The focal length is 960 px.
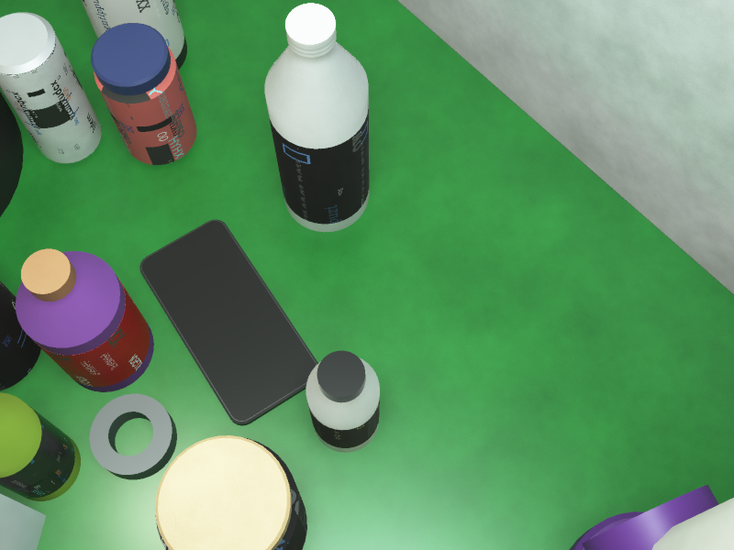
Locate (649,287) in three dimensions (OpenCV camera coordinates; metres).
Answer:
(0.218, 0.010, 0.739)

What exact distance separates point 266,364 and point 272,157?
180 mm

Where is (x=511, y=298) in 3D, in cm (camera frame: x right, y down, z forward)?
(11.1, 1.8, 73.6)

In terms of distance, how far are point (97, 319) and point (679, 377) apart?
420 mm

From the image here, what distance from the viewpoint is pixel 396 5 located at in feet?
2.764

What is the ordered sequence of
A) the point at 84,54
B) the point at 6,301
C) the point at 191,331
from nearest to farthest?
the point at 6,301 < the point at 191,331 < the point at 84,54

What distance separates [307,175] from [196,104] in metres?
0.181

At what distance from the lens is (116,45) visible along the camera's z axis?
27.05 inches

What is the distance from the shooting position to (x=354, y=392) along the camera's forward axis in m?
0.586

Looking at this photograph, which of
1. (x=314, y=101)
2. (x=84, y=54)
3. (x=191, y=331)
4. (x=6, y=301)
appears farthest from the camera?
(x=84, y=54)

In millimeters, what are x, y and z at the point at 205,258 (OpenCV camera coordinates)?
(-126, -12, 741)

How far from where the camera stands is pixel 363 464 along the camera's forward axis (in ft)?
2.255

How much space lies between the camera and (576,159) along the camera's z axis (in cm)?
78.2

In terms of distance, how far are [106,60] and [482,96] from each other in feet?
1.013

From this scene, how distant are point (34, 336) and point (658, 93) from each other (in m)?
0.479

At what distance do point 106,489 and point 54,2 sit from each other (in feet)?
1.434

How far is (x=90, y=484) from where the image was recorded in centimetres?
68.3

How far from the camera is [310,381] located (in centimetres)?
62.0

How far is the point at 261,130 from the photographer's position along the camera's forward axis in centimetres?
79.4

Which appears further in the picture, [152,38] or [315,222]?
[315,222]

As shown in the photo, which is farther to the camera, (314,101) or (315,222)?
(315,222)

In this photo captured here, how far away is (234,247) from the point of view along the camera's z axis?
74.4 cm
